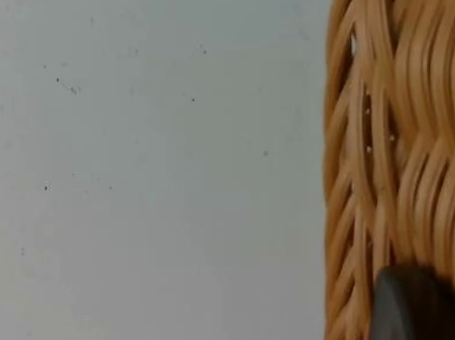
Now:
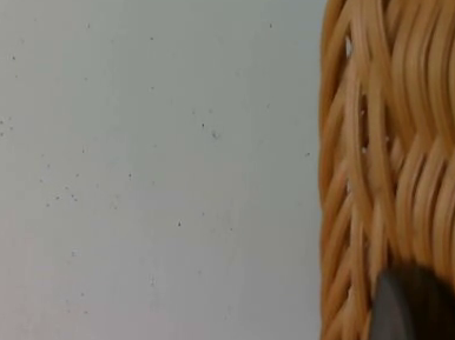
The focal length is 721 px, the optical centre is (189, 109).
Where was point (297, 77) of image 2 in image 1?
[165, 8]
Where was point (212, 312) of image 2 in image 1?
[96, 279]
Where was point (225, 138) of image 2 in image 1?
[84, 85]
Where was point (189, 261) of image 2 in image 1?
[57, 225]
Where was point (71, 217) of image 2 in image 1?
out of view
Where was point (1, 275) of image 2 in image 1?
out of view
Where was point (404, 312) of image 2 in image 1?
on the gripper
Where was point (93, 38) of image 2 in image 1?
out of view
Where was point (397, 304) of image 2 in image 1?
on the gripper
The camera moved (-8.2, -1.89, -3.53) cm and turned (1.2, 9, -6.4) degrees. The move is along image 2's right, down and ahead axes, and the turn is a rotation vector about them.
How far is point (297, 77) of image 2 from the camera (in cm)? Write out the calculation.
Match in image 1: (165, 8)
Lens distortion: small
Without the rotation = (165, 8) rotated by (-1.2, -9, 6.4) degrees = (61, 13)
Disparity in x = 61 - 297 = -236 px
Pixels from centre = 61 - 189 = -128 px
Depth = (focal length * move right - pixels from centre * move ahead) / disparity = (721 * (-8.2) - (-128) * (-3.53)) / (-236) = (-5912.2 - 451.84) / (-236) = -6364.04 / (-236) = 27.0 cm
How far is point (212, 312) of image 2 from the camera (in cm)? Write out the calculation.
Match in image 1: (96, 279)
Lens distortion: small
Without the rotation = (96, 279) rotated by (-1.2, -9, 6.4) degrees = (-43, 283)
Disparity in x = -43 - 212 = -255 px
Pixels from centre = -43 - 189 = -232 px
Depth = (focal length * move right - pixels from centre * move ahead) / disparity = (721 * (-8.2) - (-232) * (-3.53)) / (-255) = (-5912.2 - 818.96) / (-255) = -6731.16 / (-255) = 26.4 cm
